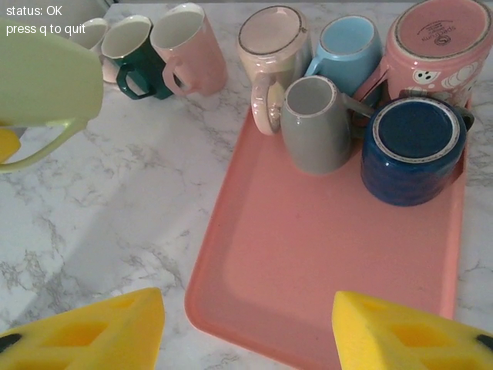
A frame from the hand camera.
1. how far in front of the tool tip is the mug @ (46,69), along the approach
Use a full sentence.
The forward offset of the mug @ (46,69) from the gripper's fingertips along the gripper's axis is 7.0 in.
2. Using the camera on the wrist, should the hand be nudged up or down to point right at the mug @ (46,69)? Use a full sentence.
In this camera frame, the fingers aim at the mug @ (46,69) once they move up.
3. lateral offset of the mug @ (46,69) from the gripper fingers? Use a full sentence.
The left/right gap between the gripper fingers and the mug @ (46,69) measures 6.2 in to the left.
